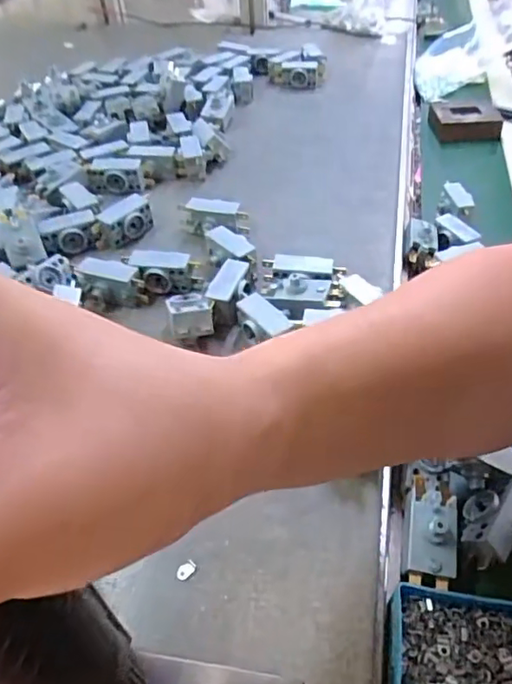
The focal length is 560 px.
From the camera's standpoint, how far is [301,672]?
10.42 inches

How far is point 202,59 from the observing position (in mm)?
733

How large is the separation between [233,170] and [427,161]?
0.246 metres

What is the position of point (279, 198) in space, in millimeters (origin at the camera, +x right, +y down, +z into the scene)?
(25, -141, 543)

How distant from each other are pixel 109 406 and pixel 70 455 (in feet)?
0.044

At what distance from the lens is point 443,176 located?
0.634 m

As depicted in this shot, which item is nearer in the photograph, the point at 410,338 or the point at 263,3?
the point at 410,338

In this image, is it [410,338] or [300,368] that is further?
[410,338]

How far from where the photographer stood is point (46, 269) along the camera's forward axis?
0.444 meters

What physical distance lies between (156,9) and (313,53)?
69.5 cm

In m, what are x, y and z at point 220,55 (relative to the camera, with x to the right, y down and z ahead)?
(-0.044, -0.382, 0.748)

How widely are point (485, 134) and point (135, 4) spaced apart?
0.948m

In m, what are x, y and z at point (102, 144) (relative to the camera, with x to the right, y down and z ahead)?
(-0.154, -0.204, 0.591)

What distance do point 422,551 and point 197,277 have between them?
0.266 m

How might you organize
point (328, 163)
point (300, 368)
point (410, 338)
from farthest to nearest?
1. point (328, 163)
2. point (410, 338)
3. point (300, 368)

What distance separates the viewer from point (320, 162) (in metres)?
0.602

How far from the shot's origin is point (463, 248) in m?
0.487

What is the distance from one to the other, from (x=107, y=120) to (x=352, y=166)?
0.888 feet

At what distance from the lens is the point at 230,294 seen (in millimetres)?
414

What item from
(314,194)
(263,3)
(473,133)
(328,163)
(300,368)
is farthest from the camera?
(263,3)

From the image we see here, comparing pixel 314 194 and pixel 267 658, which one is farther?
pixel 314 194

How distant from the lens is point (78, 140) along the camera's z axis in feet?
1.983

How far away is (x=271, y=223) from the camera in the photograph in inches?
19.77
